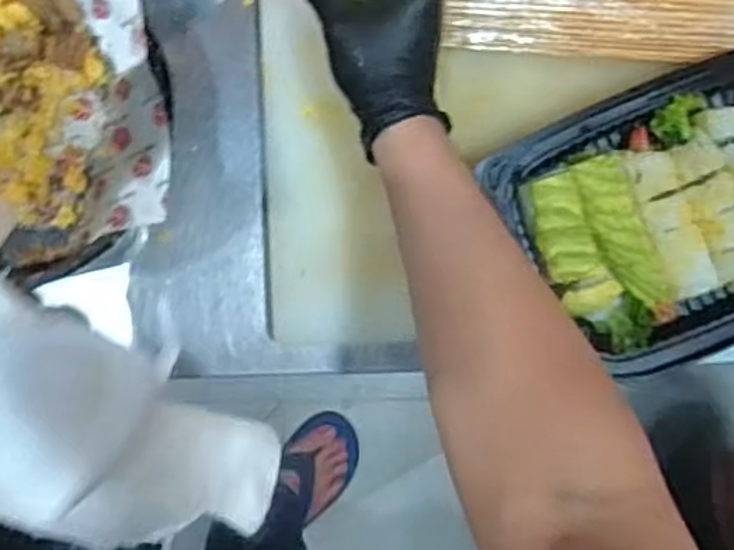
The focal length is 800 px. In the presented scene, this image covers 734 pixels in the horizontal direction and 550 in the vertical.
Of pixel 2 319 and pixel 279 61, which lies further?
pixel 279 61

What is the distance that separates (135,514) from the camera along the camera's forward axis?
311 millimetres

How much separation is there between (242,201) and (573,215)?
230 mm

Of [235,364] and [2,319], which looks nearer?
[2,319]

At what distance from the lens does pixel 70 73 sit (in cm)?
48.5

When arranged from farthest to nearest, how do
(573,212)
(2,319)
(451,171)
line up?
(573,212)
(451,171)
(2,319)

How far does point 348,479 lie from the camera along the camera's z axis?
1.417 m

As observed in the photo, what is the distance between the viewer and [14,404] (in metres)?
0.229

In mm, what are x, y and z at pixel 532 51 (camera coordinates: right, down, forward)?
(120, -166, 579)

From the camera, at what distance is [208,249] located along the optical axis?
58.2cm

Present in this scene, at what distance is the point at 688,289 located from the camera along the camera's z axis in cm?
56.3

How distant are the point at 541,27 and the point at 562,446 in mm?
316

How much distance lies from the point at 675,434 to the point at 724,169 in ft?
3.415

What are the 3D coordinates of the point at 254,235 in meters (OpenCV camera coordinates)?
(-0.083, -0.031, 0.580)

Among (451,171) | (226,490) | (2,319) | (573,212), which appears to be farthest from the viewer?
(573,212)

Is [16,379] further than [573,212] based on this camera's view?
No

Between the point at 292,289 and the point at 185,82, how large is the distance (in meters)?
0.174

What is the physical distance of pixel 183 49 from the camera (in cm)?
57.3

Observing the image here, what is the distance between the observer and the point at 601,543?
0.378m

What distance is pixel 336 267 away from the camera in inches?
22.42

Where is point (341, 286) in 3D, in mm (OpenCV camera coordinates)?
(-20, 5, 572)

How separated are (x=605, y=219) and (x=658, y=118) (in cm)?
8.3

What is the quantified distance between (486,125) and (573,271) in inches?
4.64
